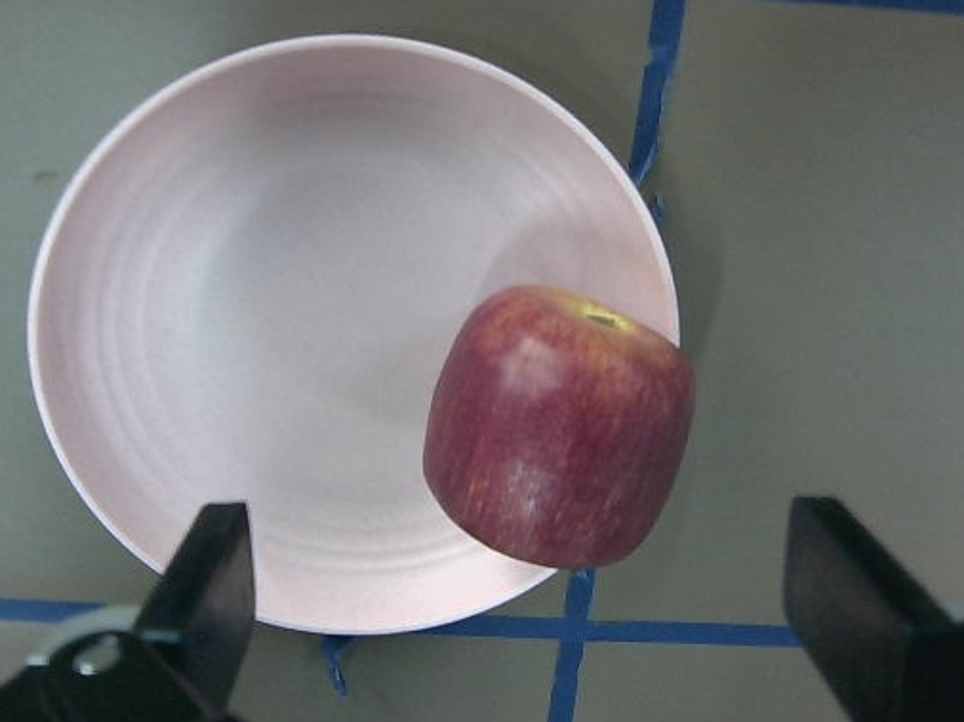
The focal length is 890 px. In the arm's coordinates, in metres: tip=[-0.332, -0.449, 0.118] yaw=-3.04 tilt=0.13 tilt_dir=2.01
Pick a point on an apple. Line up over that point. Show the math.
Apple: pixel (561, 410)
Spot straight below the gripper: (486, 346)
Offset right in the picture: about 0.018 m
Offset up in the picture: about -0.011 m
Picture right, in the arm's axes = (cos(yaw), sin(yaw)) = (cos(-3.04), sin(-3.04)) = (-0.995, -0.101)
Picture up, in the arm's axes = (-sin(yaw), cos(yaw)) = (0.101, -0.995)
Move = offset right * picture right + offset up * picture up = 0.018 * (-0.995, -0.101) + (-0.011) * (0.101, -0.995) = (-0.019, 0.009) m
Target = tip + move = (-0.332, -0.449) + (-0.019, 0.009) = (-0.351, -0.440) m
Length of the move = sqrt((-0.019)^2 + 0.009^2) = 0.021 m
Lined up already (within 0.02 m)? 0.021 >= 0.02, so no
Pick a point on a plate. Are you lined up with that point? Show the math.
Plate: pixel (269, 256)
Spot straight below the gripper: (486, 346)
Offset right in the picture: about -0.067 m
Offset up in the picture: about 0.014 m
Picture right, in the arm's axes = (cos(yaw), sin(yaw)) = (cos(-3.04), sin(-3.04)) = (-0.995, -0.101)
Picture up, in the arm's axes = (-sin(yaw), cos(yaw)) = (0.101, -0.995)
Move = offset right * picture right + offset up * picture up = -0.067 * (-0.995, -0.101) + 0.014 * (0.101, -0.995) = (0.068, -0.007) m
Target = tip + move = (-0.332, -0.449) + (0.068, -0.007) = (-0.264, -0.456) m
Length of the move = sqrt(0.068^2 + (-0.007)^2) = 0.068 m
Lined up (within 0.02 m)? 0.068 >= 0.02, so no
